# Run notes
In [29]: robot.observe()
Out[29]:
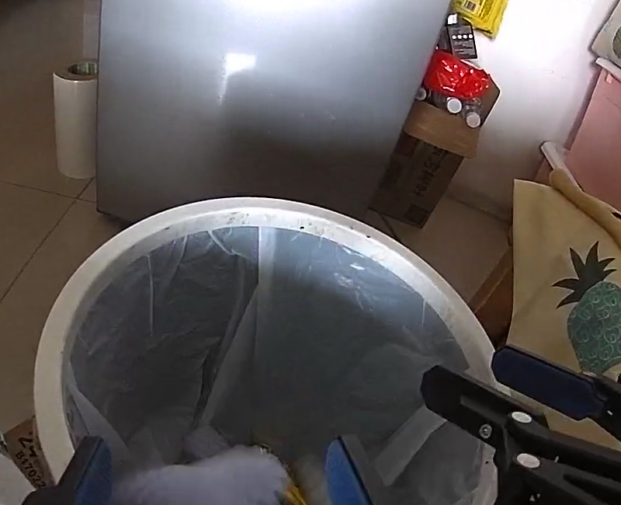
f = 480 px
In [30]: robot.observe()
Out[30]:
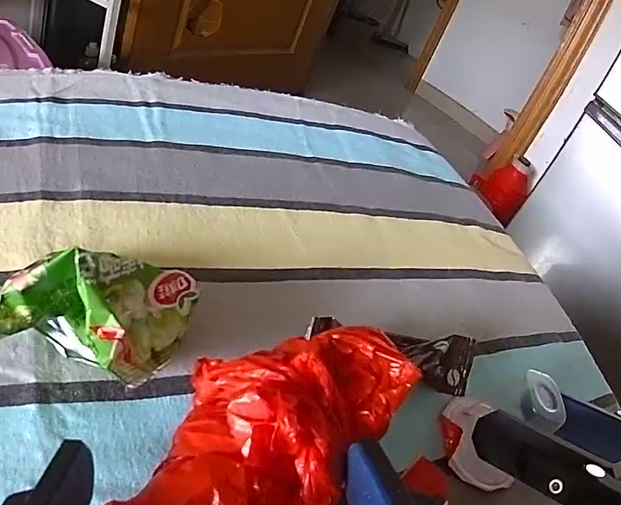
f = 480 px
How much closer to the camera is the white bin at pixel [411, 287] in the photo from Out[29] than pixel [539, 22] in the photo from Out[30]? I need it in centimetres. 170.5 cm
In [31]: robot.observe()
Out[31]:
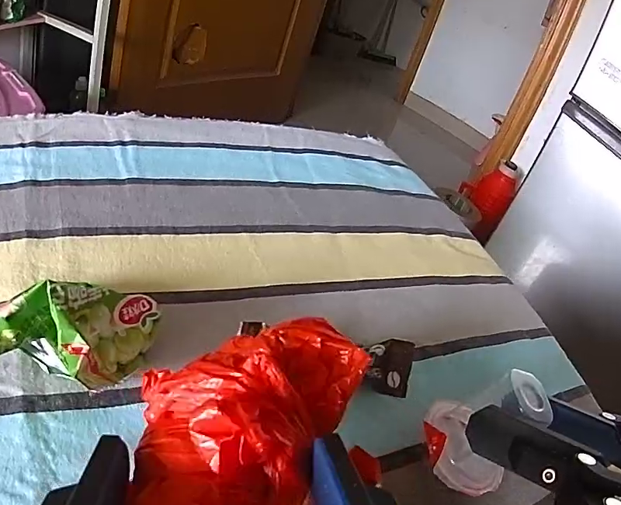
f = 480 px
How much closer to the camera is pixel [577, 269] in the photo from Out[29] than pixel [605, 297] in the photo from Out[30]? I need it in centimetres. 25.0 cm
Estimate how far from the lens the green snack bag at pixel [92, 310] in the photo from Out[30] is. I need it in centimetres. 11.7 cm
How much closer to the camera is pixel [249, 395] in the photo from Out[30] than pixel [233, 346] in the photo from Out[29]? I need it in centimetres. 23.6 cm
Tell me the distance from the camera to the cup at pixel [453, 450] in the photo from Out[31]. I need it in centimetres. 17.7 cm
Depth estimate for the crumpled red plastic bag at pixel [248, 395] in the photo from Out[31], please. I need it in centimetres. 10.6 cm
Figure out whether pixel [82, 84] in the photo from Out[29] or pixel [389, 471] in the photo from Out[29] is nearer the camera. pixel [389, 471] in the photo from Out[29]
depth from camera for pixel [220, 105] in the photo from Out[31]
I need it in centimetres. 144.5 cm
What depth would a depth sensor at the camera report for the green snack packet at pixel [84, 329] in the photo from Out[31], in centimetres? 15.1 cm
